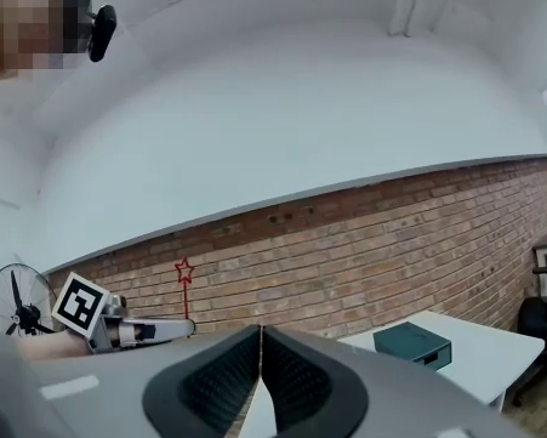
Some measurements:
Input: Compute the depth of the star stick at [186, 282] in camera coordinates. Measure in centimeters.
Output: About 85.6 cm from the camera.
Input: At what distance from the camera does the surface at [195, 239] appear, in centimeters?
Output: Estimated at 91.3 cm.
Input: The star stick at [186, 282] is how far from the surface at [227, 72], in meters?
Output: 1.360 m or so.
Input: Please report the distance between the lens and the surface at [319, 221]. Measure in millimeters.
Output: It's 868 mm away.
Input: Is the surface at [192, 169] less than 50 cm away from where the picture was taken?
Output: no
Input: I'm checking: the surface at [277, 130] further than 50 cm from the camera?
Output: yes
